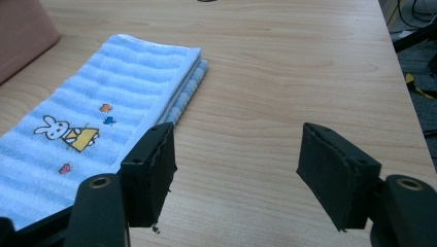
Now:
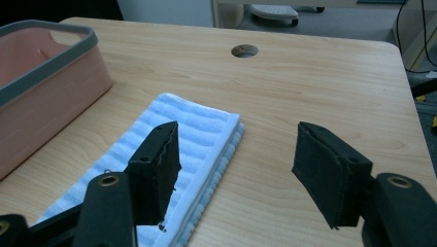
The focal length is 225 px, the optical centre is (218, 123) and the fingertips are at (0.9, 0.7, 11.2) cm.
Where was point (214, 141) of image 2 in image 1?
[171, 76]
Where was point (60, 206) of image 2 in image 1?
out of view
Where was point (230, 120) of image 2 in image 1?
[189, 54]
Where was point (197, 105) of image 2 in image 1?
[153, 44]
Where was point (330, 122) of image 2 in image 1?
[301, 54]
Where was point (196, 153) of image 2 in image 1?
[152, 91]
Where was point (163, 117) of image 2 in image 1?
[115, 60]
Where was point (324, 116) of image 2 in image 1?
[294, 49]
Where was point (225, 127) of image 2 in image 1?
[184, 61]
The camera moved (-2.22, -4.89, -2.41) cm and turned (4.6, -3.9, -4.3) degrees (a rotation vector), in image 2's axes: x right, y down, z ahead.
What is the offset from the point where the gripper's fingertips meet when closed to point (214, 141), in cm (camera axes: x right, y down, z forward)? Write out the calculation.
Same point in image 1: (171, 76)
Lens distortion: small
Without the rotation = (171, 76) rotated by (-4.6, 3.9, 4.3) degrees = (190, 92)
Parallax in y = 92 - 141 = -49 px
Pixels from centre = 92 - 123 = -31 px
Depth = (focal length · move down - pixels from centre · move ahead) / parallax = (225 · (-4.89) - (-31) · (-2.41)) / (-49) = (-1100.25 - 74.71) / (-49) = -1174.96 / (-49) = 24.0 cm
Right of the camera = (x - centre x) · depth / focal length = (214 - 218) · 24.0 / 225 = -0.4 cm
Down from the camera = (y - centre y) · depth / focal length = (141 - 123) · 24.0 / 225 = 1.9 cm
Offset = (right, down, depth) - fingertips = (-0.4, 1.9, 24.0) - (0.9, 0.7, 11.2) = (-1.3, 1.2, 12.8) cm
Would closing now pinch that exact spot? no
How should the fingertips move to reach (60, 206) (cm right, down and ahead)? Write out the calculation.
Same point in image 1: out of view, so can't triangulate
Depth ≈ 20.6 cm
Right of the camera ≈ -14.6 cm
Down from the camera ≈ 7.7 cm
Offset = (right, down, depth) - fingertips = (-14.6, 7.7, 20.6) - (0.9, 0.7, 11.2) = (-15.5, 7.0, 9.4) cm
Would closing now pinch that exact spot? no
